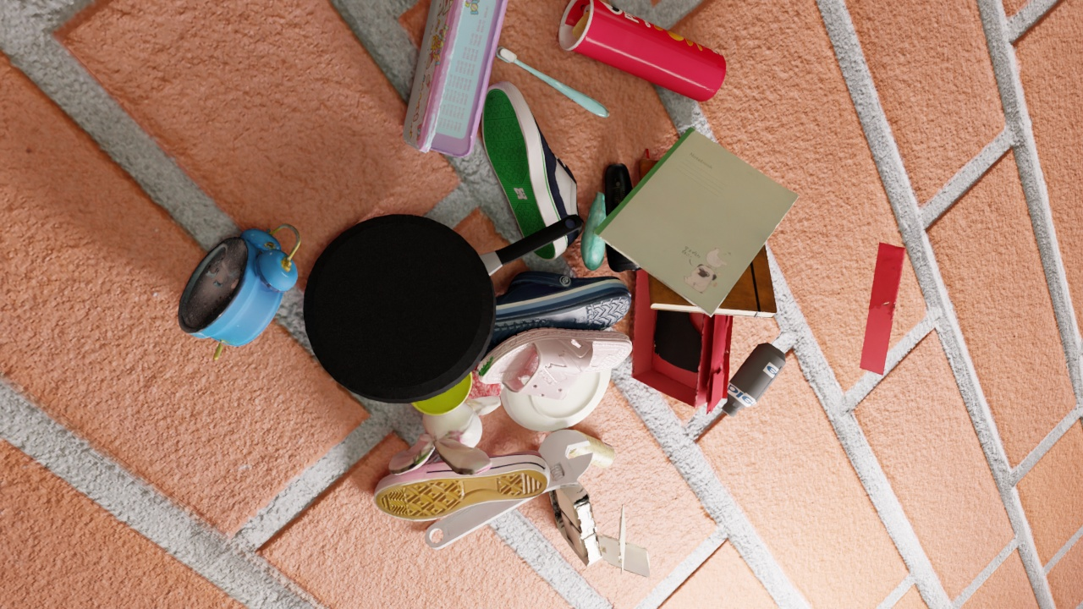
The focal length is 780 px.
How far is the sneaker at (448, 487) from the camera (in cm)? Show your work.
Edge pixels: (374, 501), (544, 463)
Real size parallel to the image plane ≈ 24.0 cm
Apparent size = √((544 - 374)² + (501 - 463)²) = 174 px
Depth = focal length · real size / apparent size = 780 · 24.0 / 174 = 107.6 cm
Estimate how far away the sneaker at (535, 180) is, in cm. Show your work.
Edge pixels: (491, 85), (565, 251)
Real size parallel to the image plane ≈ 22.8 cm
Apparent size = √((565 - 491)² + (251 - 85)²) = 182 px
Depth = focal length · real size / apparent size = 780 · 22.8 / 182 = 97.7 cm
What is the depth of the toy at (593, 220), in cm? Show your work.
Edge pixels: (597, 193), (594, 270)
Real size parallel to the image plane ≈ 10.3 cm
Apparent size = √((597 - 594)² + (270 - 193)²) = 77 px
Depth = focal length · real size / apparent size = 780 · 10.3 / 77 = 104.3 cm
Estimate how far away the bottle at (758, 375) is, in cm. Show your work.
Edge pixels: (776, 347), (726, 413)
Real size parallel to the image plane ≈ 11.2 cm
Apparent size = √((776 - 726)² + (413 - 347)²) = 83 px
Depth = focal length · real size / apparent size = 780 · 11.2 / 83 = 105.3 cm
